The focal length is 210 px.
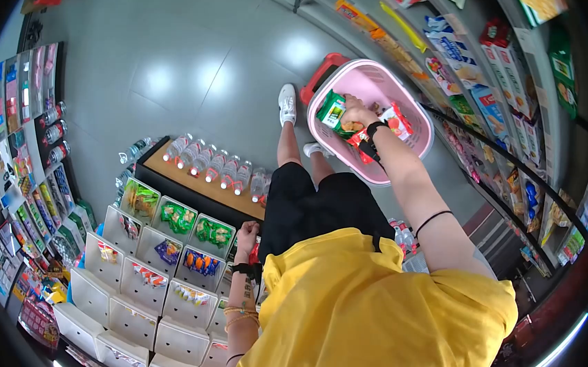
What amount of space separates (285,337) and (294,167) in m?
0.690

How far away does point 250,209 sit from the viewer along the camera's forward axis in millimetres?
1197

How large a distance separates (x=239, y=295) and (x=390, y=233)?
0.461m

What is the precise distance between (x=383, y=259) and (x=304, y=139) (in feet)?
3.426

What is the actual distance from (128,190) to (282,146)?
2.823 feet

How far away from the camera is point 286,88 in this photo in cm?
114.4

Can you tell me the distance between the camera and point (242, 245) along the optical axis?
65.9 centimetres

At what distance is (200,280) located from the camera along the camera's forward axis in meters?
1.009

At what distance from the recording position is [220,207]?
3.760 feet

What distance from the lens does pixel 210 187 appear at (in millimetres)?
1153

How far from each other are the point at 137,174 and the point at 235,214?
0.623m

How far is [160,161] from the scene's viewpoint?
1.063 meters

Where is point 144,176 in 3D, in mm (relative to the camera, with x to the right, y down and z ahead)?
(-832, -27, 975)

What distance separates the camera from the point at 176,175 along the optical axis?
1.101m

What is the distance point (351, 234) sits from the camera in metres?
0.504

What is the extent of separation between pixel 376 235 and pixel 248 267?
388 mm

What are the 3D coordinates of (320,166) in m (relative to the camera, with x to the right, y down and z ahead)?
(0.146, -0.095, 1.172)

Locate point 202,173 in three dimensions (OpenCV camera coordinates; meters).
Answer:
(-0.539, -0.054, 1.182)
